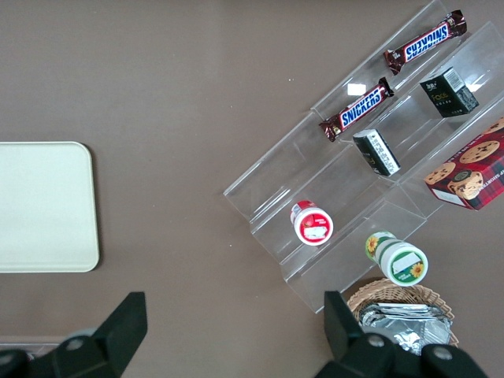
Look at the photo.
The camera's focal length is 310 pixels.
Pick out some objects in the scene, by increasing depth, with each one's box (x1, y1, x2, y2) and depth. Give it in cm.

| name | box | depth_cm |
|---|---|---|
| white green-lidded bottle | [365, 232, 428, 287] | 38.1 |
| red white small jar | [291, 200, 334, 246] | 41.0 |
| chocolate candy bar | [353, 129, 400, 176] | 43.5 |
| chocolate candy bar | [320, 77, 394, 142] | 52.4 |
| clear acrylic organizer | [224, 1, 504, 312] | 61.3 |
| wicker basket | [348, 279, 459, 346] | 62.3 |

